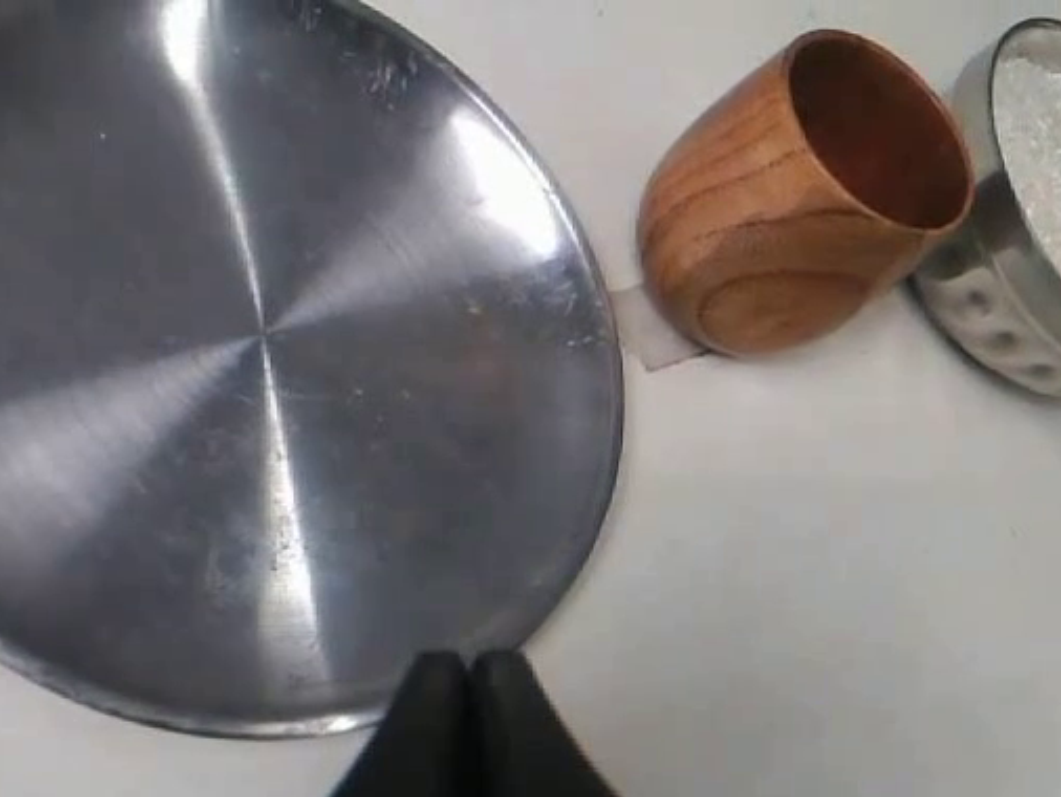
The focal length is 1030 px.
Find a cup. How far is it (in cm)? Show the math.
Position in the image: (806, 194)
Endpoints: (718, 104), (876, 297)
Size in pixels = sqrt((876 - 718)^2 + (297 - 104)^2) = 249 px
Real size ≈ 7.0 cm
Depth = focal length * real size / size in pixels = 1030 * 7.0 / 249 = 29.0 cm
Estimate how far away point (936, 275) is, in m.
0.358
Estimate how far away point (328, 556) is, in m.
0.246
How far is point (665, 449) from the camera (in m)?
0.311
